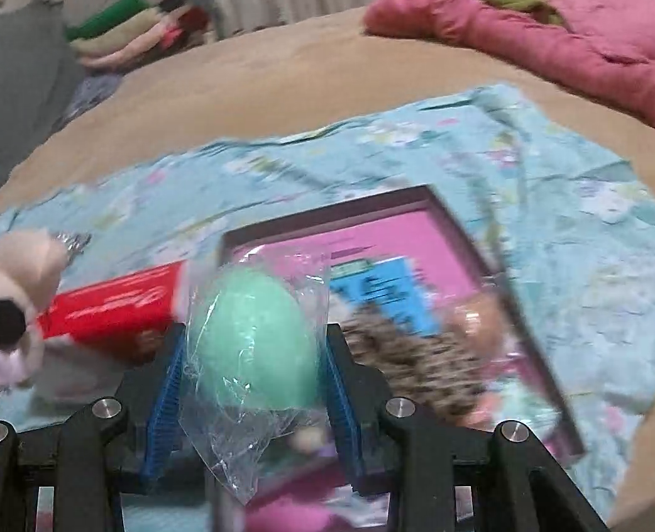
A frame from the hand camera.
**Question:** Depth comparison between the surface at (408, 200) and the surface at (322, 50): which is farther?
**Answer:** the surface at (322, 50)

**Question:** How far does the surface at (193, 223) lie from the point of view of this shot?
**Answer:** approximately 48.3 centimetres

**Question:** what is the distance from camera to the surface at (210, 3) minus the distance to the surface at (550, 91)
**Answer:** approximately 156.7 centimetres

**Question:** The surface at (319, 453) is how far from the camera?
**Answer:** approximately 21.3 centimetres

**Question:** From this vantage point, how far off is the surface at (159, 205)?
**Answer:** approximately 53.9 centimetres

